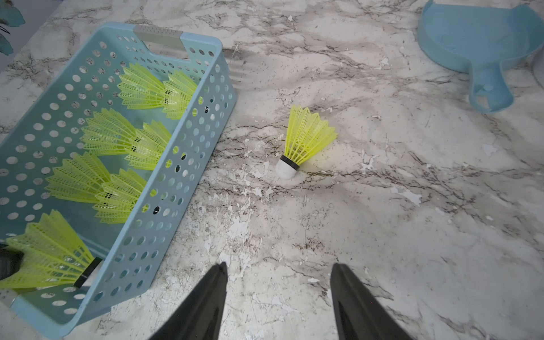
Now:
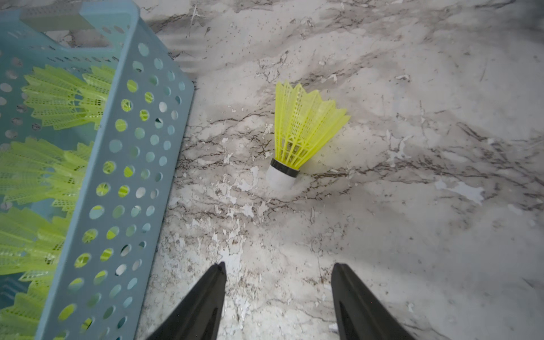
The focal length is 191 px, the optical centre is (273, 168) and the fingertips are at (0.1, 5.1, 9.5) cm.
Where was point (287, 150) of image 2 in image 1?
[293, 149]
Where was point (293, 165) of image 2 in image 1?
[296, 161]
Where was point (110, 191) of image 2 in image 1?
[171, 165]
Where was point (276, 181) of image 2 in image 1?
[282, 170]
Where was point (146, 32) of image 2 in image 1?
[221, 58]
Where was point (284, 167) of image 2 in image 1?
[289, 161]
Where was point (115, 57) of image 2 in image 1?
[187, 67]
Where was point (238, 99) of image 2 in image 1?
[260, 113]
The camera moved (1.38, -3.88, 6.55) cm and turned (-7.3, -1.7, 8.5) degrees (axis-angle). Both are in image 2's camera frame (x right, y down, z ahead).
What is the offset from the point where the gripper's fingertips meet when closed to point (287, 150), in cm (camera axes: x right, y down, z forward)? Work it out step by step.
In image 1: (293, 149)
Lens distortion: small
Without the rotation = (293, 149) rotated by (7.3, 1.7, -8.5) degrees = (294, 121)
Parallax in y = 121 - 150 = -29 px
Pixels from centre = 121 - 168 = -47 px
Depth = (focal length * move down - pixels from centre * move ahead) / parallax = (191 * (-3.88) - (-47) * 6.55) / (-29) = (-741.08 - (-307.85)) / (-29) = -433.23 / (-29) = 14.9 cm
Right of the camera = (x - centre x) * depth / focal length = (287 - 273) * 14.9 / 191 = 1.1 cm
Down from the camera = (y - centre y) * depth / focal length = (150 - 168) * 14.9 / 191 = -1.4 cm
From the fingertips = (right, down, depth) - fingertips = (1.1, -1.4, 14.9) - (0.1, 5.1, 9.5) = (1.0, -6.5, 5.4) cm
Between the fingers? no
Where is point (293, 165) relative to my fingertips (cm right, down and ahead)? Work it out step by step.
In image 1: (296, 161)
Lens distortion: small
Without the rotation = (296, 161) rotated by (7.3, 1.7, -8.5) degrees = (299, 133)
Parallax in y = 133 - 165 = -32 px
Pixels from centre = 133 - 168 = -35 px
Depth = (focal length * move down - pixels from centre * move ahead) / parallax = (191 * (-3.88) - (-35) * 6.55) / (-32) = (-741.08 - (-229.25)) / (-32) = -511.83 / (-32) = 16.0 cm
Right of the camera = (x - centre x) * depth / focal length = (293 - 273) * 16.0 / 191 = 1.7 cm
Down from the camera = (y - centre y) * depth / focal length = (165 - 168) * 16.0 / 191 = -0.3 cm
From the fingertips = (right, down, depth) - fingertips = (1.7, -0.3, 16.0) - (0.1, 5.1, 9.5) = (1.6, -5.4, 6.5) cm
Between the fingers? no
